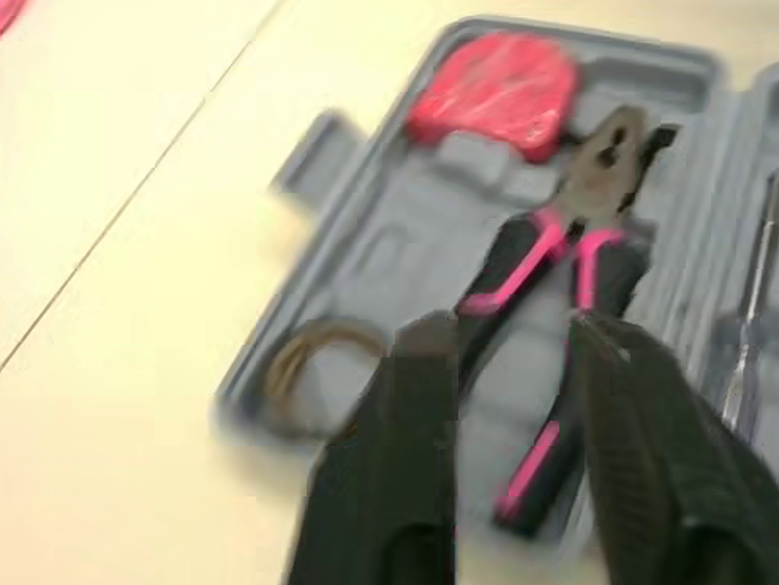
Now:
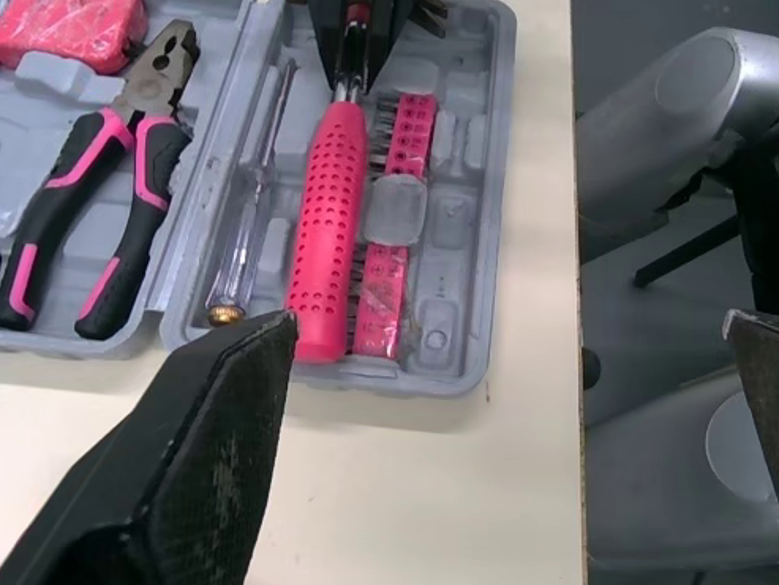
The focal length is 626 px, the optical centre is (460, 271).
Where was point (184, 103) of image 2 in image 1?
[636, 214]
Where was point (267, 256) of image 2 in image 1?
hidden
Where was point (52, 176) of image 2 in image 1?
[476, 288]
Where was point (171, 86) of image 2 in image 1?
[621, 189]
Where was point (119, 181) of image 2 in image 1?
[541, 307]
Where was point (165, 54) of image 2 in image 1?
[612, 148]
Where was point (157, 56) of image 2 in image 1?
[602, 149]
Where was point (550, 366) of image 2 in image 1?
out of view
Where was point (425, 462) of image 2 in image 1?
out of view
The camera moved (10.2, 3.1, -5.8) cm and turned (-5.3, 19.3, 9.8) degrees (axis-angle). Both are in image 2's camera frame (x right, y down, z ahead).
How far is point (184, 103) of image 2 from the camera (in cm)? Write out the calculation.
Match in image 1: (636, 214)
Lens distortion: small
With the camera's turn undone = (636, 214) rotated by (5.3, -19.3, -9.8) degrees = (406, 147)
Parallax in x = 406 - 184 = 222 px
Pixels from centre = 406 - 460 = -54 px
Depth = (focal length × move right - pixels from centre × move ahead) / parallax = (626 × 10.2 - (-54) × (-5.8)) / 222 = (6385.2 - 313.2) / 222 = 6072 / 222 = 27.4 cm
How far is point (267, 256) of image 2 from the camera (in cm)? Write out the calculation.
Match in image 1: hidden, so can't triangulate
Estimated depth ≈ 24.4 cm
